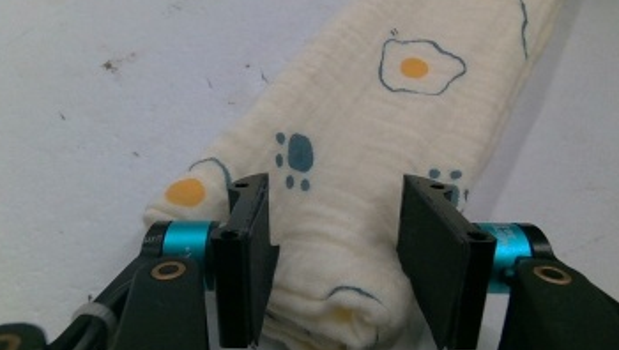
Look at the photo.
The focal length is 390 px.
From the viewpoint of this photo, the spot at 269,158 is 4.4in away.
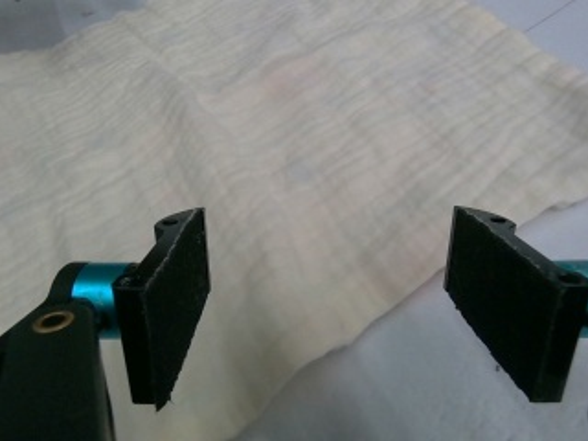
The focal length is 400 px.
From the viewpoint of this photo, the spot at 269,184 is 6.9in away.
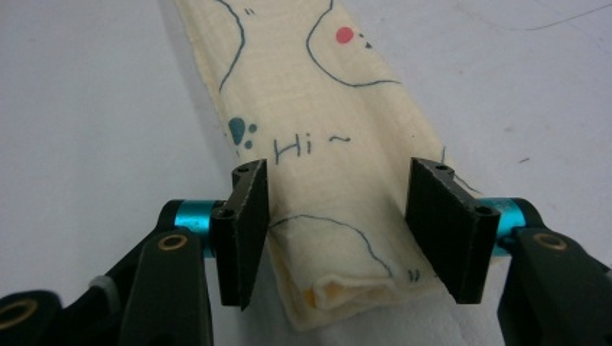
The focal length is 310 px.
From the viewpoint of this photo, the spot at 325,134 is 4.5in away.
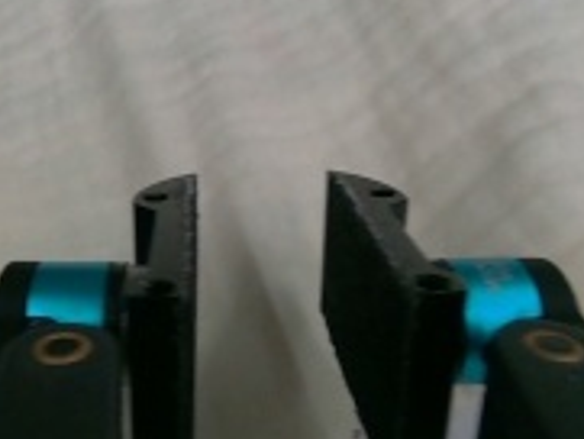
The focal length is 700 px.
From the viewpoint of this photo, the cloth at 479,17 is 6.2in away.
